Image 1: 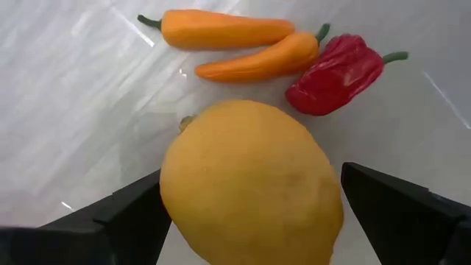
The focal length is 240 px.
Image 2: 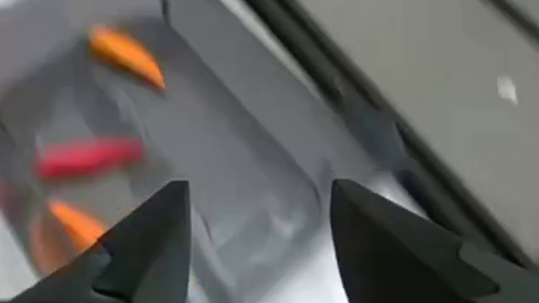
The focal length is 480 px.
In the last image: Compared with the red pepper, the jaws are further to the right in the image.
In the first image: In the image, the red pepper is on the right.
